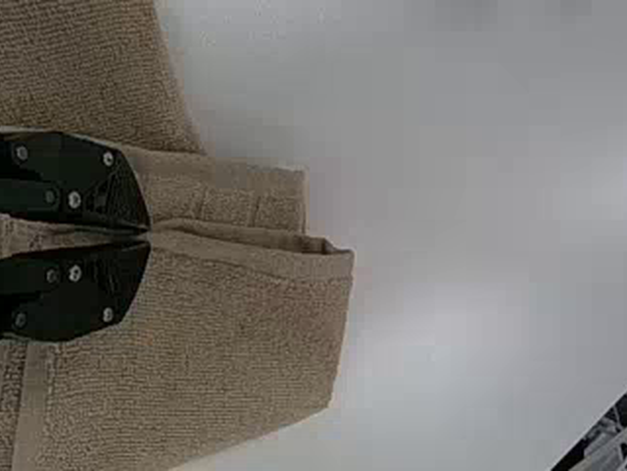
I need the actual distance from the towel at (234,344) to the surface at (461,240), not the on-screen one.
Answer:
19.2 centimeters
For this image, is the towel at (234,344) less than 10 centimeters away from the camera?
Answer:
No
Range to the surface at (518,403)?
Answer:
37.5 centimeters
